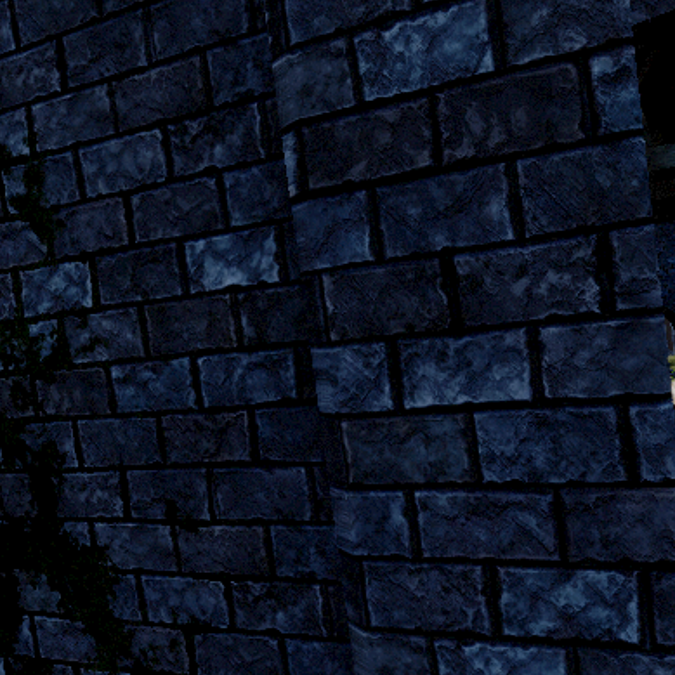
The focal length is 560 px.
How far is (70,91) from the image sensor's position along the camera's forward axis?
1.95 meters

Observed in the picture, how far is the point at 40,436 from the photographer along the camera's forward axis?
7.19 ft

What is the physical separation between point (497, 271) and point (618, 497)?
1.84ft

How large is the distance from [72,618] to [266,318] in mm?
1478

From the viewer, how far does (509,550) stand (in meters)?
1.32

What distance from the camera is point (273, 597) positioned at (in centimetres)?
191

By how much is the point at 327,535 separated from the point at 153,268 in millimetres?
1063

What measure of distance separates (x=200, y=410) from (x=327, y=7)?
129cm

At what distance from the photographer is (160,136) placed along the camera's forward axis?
1844 millimetres

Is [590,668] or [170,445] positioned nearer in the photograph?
[590,668]

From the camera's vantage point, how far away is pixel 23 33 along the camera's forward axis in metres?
1.99

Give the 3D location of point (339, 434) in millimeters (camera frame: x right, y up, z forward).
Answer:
(6, -245, 1435)

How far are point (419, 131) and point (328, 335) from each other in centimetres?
54

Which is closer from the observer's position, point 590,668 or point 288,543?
point 590,668

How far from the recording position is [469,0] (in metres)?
1.19

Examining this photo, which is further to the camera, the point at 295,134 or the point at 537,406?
the point at 295,134

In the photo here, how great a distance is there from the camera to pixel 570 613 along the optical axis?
1.29 meters

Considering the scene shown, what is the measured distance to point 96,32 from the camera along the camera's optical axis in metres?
1.88

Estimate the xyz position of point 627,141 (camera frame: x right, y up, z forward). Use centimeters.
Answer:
(60, 41, 112)

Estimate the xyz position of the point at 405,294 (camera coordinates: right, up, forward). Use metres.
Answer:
(0.16, 0.11, 1.33)

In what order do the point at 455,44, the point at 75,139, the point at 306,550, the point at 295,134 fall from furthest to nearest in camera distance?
the point at 75,139 → the point at 306,550 → the point at 295,134 → the point at 455,44

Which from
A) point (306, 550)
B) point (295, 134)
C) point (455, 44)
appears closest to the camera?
point (455, 44)

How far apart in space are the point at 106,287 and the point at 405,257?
1.20 meters
